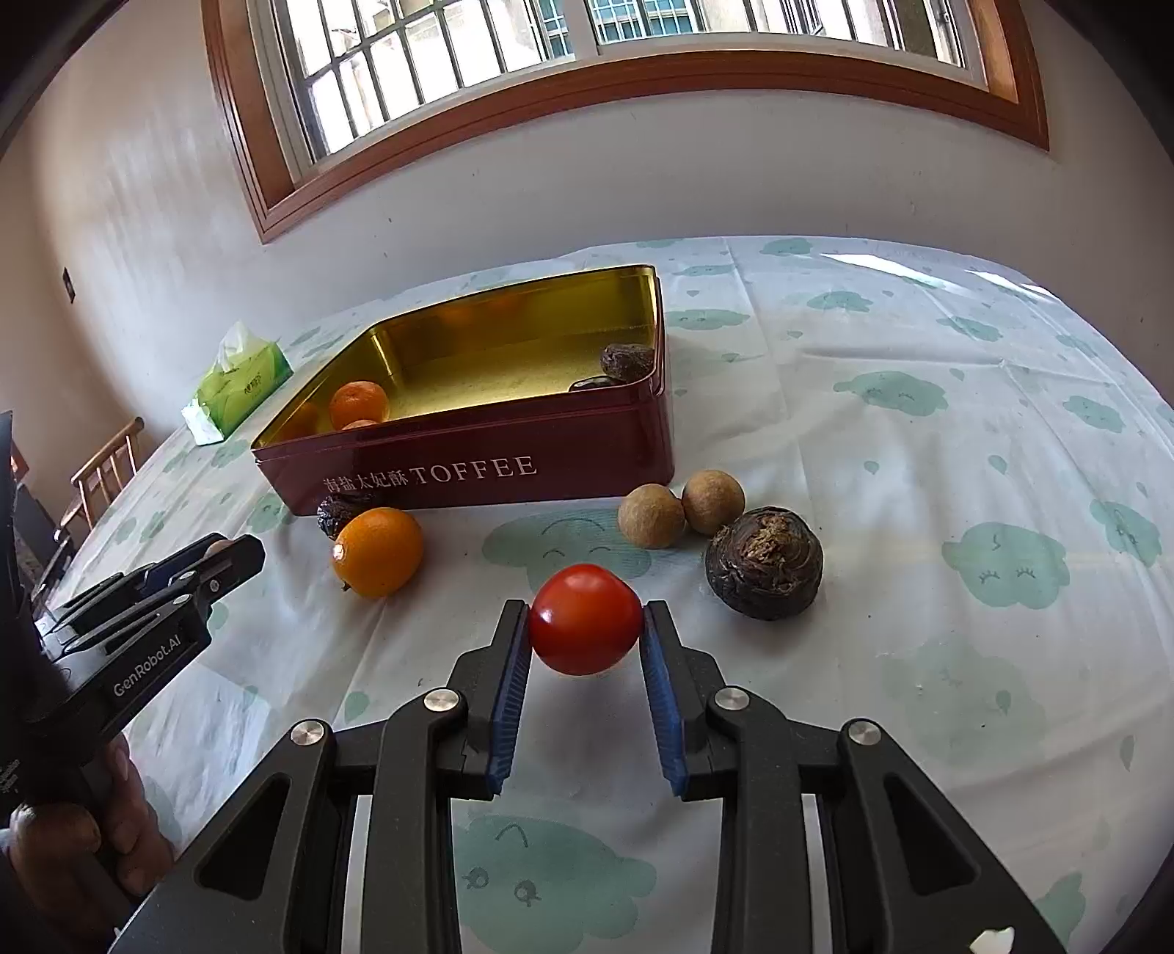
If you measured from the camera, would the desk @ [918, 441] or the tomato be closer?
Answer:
The tomato.
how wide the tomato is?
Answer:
Around 29 millimetres.
